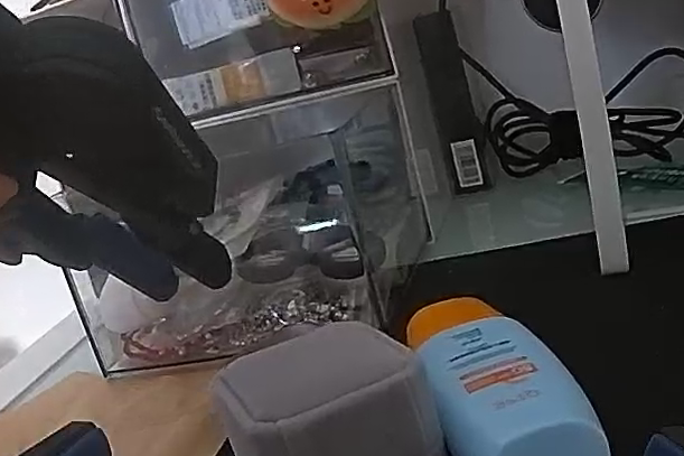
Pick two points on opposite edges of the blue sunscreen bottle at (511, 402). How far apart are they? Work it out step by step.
Actual size ~ 3.8 cm
Endpoints: (444, 436), (570, 374)
Size in the image = sqrt((570 - 444)**2 + (436 - 374)**2) = 140 px
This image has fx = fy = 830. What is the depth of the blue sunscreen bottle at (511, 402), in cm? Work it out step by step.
Depth = focal length * actual size / size in the image = 830 * 3.8 / 140 = 22.5 cm
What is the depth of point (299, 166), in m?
0.458
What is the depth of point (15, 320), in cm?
72.0
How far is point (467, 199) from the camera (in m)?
0.522
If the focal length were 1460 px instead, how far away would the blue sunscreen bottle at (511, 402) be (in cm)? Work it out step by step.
Depth = focal length * actual size / size in the image = 1460 * 3.8 / 140 = 39.6 cm
